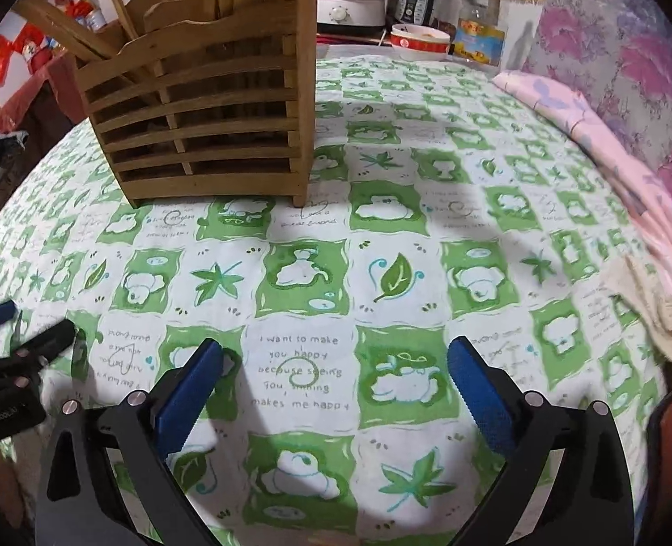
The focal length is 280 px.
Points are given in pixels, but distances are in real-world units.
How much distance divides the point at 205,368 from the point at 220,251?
0.232 feet

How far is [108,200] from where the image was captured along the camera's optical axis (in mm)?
170

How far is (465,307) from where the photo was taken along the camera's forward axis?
121 mm

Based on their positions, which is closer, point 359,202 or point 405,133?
point 359,202

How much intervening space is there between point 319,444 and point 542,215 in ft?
0.669

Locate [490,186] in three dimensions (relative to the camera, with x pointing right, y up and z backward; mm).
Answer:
(113, 62, -173)

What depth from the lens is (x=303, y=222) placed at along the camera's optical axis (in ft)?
0.497

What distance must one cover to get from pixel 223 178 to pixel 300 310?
3.60 inches

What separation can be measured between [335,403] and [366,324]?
3.7 centimetres

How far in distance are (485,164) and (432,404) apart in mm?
187

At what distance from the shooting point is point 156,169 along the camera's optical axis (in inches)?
5.70

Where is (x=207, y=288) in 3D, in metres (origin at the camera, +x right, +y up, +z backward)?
(-0.064, -0.008, -0.128)

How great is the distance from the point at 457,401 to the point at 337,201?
0.125 m

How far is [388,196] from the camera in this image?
0.533 ft

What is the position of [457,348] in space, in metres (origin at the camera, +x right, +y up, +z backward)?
(0.048, -0.031, -0.100)

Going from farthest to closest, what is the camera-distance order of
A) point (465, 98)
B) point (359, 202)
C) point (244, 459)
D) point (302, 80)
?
point (465, 98) > point (359, 202) > point (302, 80) > point (244, 459)

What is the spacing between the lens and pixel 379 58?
1.176 feet

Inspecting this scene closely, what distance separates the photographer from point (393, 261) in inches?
5.35

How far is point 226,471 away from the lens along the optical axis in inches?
3.25

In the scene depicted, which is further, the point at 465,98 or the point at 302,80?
the point at 465,98

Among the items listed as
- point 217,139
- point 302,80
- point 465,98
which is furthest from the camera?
point 465,98

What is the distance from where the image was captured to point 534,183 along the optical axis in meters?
0.181

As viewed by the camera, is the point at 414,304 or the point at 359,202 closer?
the point at 414,304
